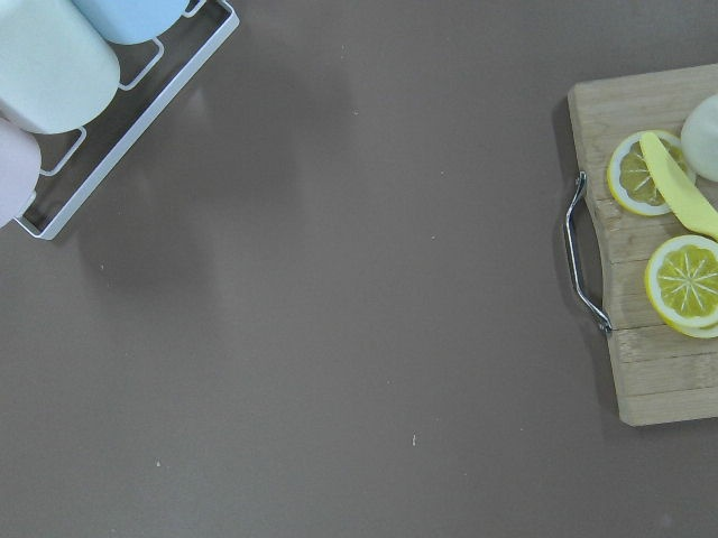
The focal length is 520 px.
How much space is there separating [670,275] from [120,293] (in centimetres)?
38.3

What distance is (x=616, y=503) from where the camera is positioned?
0.358 metres

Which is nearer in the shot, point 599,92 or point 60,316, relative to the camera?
point 599,92

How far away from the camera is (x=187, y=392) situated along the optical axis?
1.256 ft

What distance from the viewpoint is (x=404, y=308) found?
377 mm

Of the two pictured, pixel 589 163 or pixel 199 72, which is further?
pixel 199 72

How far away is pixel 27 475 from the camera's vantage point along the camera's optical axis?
386 mm

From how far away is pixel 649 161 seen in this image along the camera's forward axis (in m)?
0.349

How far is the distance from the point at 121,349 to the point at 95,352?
0.020m

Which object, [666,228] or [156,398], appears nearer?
[666,228]

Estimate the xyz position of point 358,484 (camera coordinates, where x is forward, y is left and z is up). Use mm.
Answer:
(370, 1, -151)

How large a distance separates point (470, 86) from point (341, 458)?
0.940 ft

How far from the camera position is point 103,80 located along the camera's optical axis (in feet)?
1.022

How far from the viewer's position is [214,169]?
1.291 ft

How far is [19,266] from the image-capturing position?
0.398 meters

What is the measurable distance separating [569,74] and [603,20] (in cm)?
4.8

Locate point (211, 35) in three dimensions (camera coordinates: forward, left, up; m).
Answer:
(0.400, 0.113, 0.182)

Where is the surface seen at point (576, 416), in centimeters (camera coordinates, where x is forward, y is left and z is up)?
(36.3, -15.1, -10.1)

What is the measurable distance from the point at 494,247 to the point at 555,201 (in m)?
0.055

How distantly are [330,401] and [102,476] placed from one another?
0.177 metres

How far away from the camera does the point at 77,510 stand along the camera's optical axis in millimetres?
382
